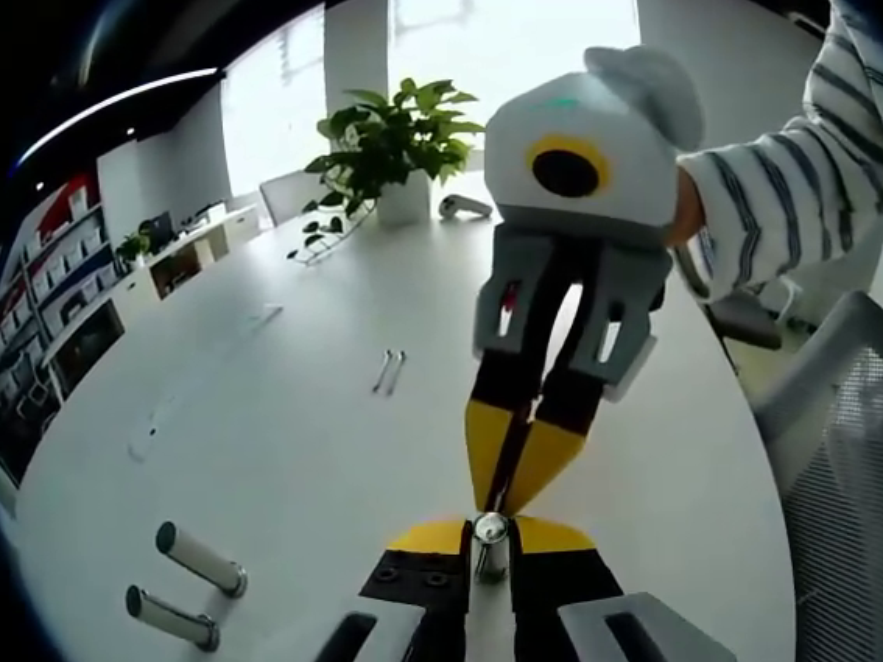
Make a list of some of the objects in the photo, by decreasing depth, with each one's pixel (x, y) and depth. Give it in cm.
- gray mesh chair: [285, 197]; 115.0 cm
- green potted plant: [386, 154]; 54.9 cm

